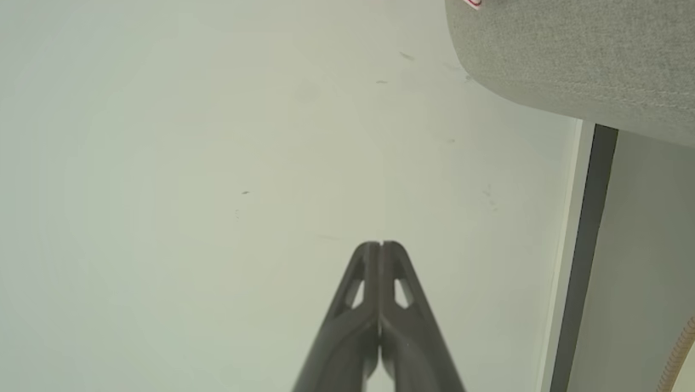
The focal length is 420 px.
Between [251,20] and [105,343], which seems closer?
[251,20]

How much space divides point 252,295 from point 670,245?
2.112 feet

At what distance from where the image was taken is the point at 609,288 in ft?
2.10

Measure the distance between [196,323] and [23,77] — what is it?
1.388 feet

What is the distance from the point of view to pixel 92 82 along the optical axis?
58.7cm

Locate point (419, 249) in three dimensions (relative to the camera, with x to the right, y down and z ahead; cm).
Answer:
(11.9, 8.8, 67.1)

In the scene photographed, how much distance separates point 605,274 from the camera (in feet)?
2.14

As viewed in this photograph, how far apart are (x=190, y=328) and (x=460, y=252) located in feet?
1.58

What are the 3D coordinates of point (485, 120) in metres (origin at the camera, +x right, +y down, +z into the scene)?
(0.203, -0.112, 0.606)

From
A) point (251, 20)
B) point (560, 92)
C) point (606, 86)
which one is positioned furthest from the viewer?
point (251, 20)

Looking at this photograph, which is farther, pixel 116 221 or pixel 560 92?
pixel 116 221

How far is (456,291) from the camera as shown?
2.309 ft

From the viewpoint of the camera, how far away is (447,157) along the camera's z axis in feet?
2.05

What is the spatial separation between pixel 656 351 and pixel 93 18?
0.89 metres

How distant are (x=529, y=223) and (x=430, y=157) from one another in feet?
0.69

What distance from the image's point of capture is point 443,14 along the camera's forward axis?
1.839 ft

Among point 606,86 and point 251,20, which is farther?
point 251,20

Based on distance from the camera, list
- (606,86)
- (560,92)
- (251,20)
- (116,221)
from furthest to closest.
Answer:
(116,221), (251,20), (560,92), (606,86)

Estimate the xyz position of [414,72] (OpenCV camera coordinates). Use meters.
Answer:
(0.093, -0.170, 0.586)

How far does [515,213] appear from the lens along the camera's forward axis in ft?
2.15

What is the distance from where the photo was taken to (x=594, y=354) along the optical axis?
2.237ft

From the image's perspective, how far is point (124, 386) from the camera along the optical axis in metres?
0.75

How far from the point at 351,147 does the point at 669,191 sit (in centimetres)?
44.9
